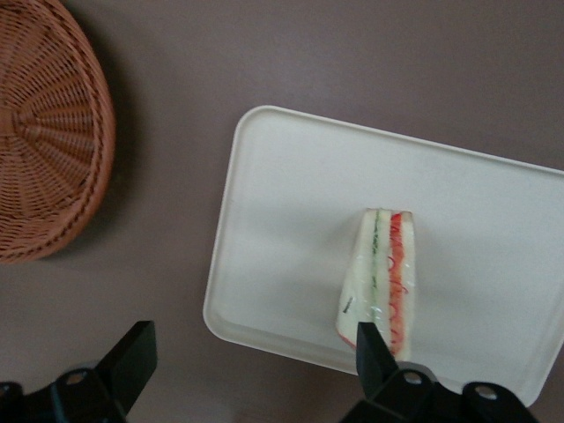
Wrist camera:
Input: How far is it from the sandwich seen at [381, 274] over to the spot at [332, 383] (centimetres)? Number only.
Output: 17.4
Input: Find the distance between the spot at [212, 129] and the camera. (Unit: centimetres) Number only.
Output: 35.6
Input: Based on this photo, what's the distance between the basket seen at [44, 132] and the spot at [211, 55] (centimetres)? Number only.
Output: 19.7
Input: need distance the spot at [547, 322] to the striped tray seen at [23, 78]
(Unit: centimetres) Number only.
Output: Not in frame.
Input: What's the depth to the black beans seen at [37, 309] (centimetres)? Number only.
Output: Not in this picture.
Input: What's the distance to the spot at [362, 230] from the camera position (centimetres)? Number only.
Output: 34.0
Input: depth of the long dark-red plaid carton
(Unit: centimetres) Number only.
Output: Not found.
